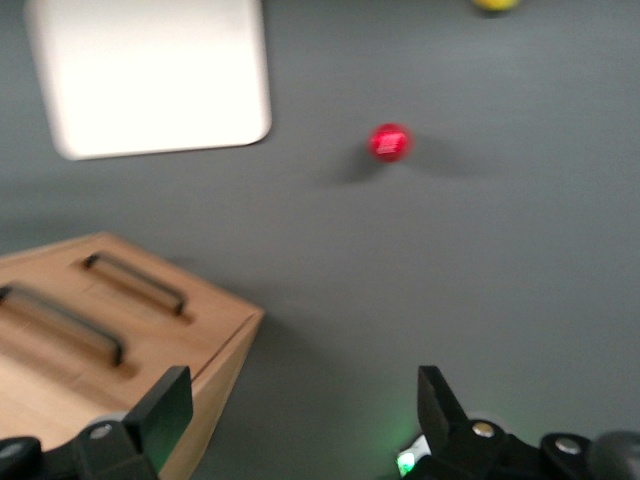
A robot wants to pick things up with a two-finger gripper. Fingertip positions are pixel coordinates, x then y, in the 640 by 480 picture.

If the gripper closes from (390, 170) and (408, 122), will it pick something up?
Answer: Yes

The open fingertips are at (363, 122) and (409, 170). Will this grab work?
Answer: Yes

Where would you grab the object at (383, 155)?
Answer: [[373, 124], [405, 163]]

